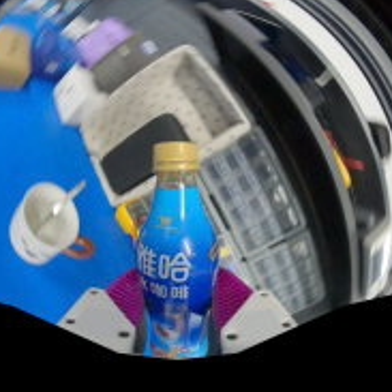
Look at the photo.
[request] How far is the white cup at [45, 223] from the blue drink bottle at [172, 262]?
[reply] about 0.218 m
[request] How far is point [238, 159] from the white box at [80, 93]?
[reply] about 0.414 m
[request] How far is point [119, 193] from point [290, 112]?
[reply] about 0.410 m
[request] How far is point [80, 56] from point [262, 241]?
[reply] about 0.709 m
